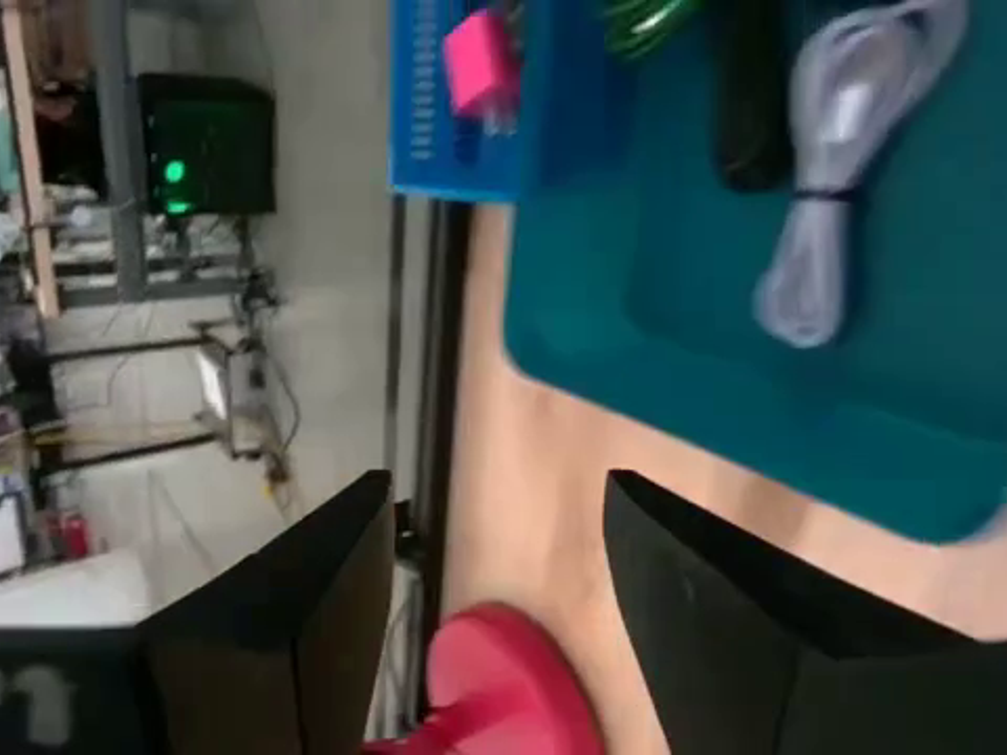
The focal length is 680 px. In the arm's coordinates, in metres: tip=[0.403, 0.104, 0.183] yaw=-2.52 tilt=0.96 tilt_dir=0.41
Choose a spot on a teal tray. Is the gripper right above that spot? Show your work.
Teal tray: pixel (940, 399)
Spot straight below the gripper: (948, 381)
Error right in the picture ≈ -0.002 m
Error up in the picture ≈ -0.006 m
Picture right, in the arm's axes = (cos(yaw), sin(yaw)) = (cos(-2.52), sin(-2.52)) = (-0.813, -0.582)
Picture up, in the arm's axes = (-sin(yaw), cos(yaw)) = (0.582, -0.813)
Move = error right * picture right + error up * picture up = -0.002 * (-0.813, -0.582) + (-0.006) * (0.582, -0.813) = (-0.002, 0.006) m
Goal = tip + move = (0.403, 0.104) + (-0.002, 0.006) = (0.401, 0.110) m
Distance to move = sqrt((-0.002)^2 + 0.006^2) = 0.006 m
Lined up (within 0.02 m)? 0.006 < 0.02, so yes
